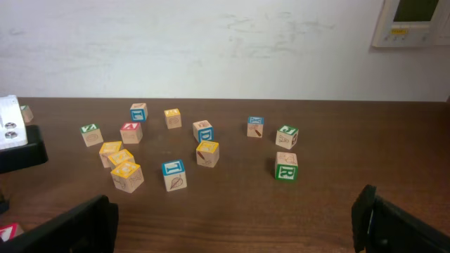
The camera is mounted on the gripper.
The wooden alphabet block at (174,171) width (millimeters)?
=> 29 mm
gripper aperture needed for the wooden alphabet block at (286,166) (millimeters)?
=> 32 mm
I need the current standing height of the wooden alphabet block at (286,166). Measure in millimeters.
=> 33 mm
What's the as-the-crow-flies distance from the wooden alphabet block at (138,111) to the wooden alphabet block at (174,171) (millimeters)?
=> 241 mm
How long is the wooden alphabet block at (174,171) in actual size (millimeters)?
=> 41 mm
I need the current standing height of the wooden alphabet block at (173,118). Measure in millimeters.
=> 32 mm
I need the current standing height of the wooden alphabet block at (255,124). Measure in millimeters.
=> 34 mm
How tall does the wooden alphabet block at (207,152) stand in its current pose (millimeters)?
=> 34 mm
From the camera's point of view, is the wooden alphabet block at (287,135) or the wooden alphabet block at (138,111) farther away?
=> The wooden alphabet block at (138,111)
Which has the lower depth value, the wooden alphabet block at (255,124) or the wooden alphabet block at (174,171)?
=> The wooden alphabet block at (174,171)
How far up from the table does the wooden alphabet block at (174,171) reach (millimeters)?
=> 33 mm
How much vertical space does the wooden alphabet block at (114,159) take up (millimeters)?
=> 32 mm
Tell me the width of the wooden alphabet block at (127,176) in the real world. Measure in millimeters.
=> 41 mm
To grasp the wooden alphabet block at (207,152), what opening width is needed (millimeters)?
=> 36 mm
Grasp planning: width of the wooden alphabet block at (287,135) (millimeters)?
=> 36 mm
